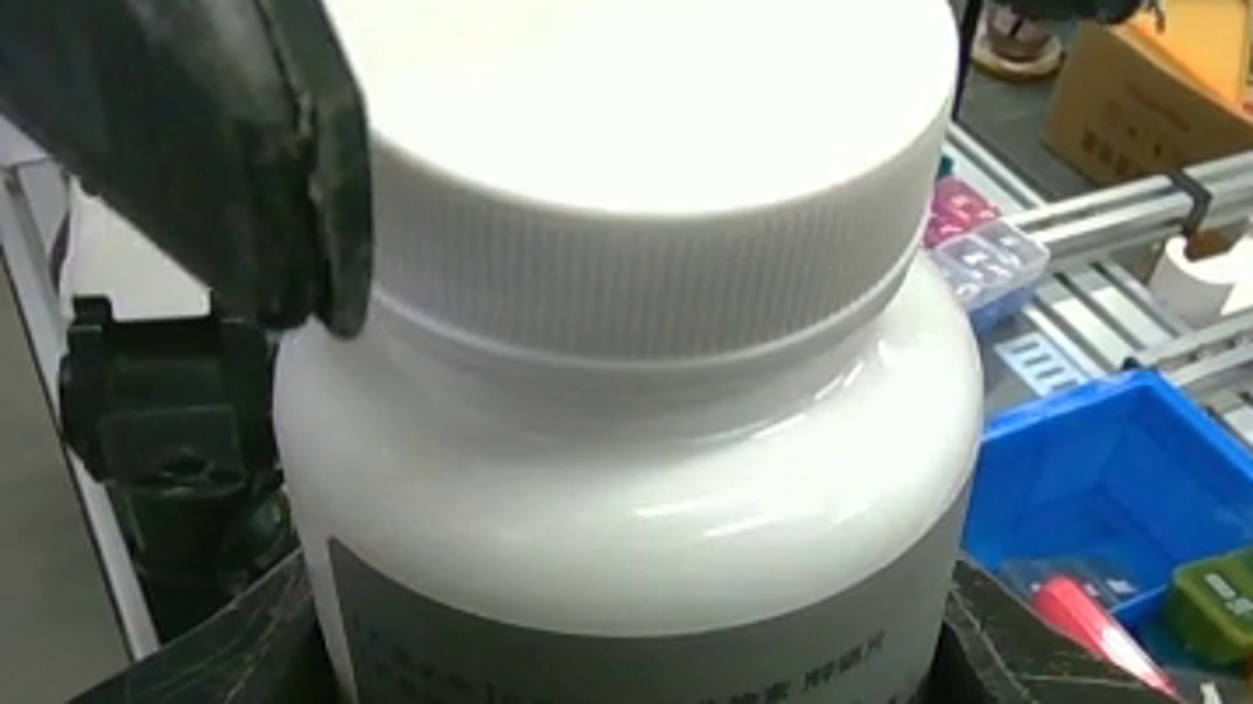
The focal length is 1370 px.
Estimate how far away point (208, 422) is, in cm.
48.3
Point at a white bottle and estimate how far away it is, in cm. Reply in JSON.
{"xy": [631, 460], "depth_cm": 8.0}
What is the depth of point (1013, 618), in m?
0.112
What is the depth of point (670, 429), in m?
0.079
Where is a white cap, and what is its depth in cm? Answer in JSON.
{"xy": [656, 75], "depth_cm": 7.5}
